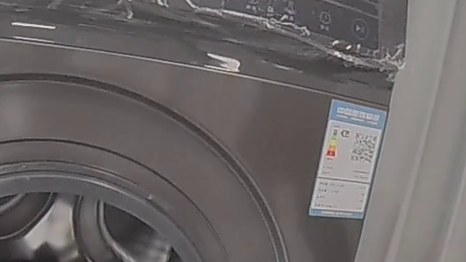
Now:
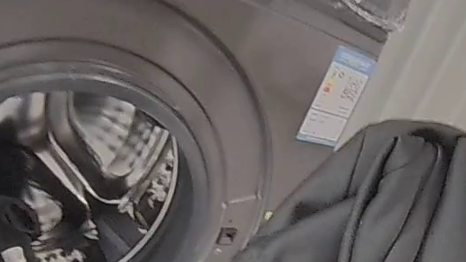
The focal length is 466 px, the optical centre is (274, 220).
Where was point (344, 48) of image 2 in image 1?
[340, 102]
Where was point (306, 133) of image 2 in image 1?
[320, 207]
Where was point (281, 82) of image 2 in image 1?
[273, 153]
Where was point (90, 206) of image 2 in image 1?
out of view
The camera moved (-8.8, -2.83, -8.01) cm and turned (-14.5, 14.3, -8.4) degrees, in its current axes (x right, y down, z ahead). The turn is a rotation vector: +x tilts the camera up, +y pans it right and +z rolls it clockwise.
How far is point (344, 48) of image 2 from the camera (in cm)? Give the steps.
Same point in image 1: (340, 102)
Lens distortion: too large to triangulate
Depth ≈ 45.7 cm
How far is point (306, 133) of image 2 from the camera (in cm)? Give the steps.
Same point in image 1: (320, 207)
Lens distortion: small
Without the rotation = (320, 207) rotated by (14.5, -14.3, 8.4) degrees = (213, 83)
Shift in x = 213 - 306 = -93 px
Pixels from centre = 213 - 274 = -61 px
Depth = (focal length · move right - pixels from centre · move ahead) / shift = (466 · (-8.8) - (-61) · (-8.01)) / (-93) = (-4100.8 - 488.61) / (-93) = -4589.41 / (-93) = 49.3 cm
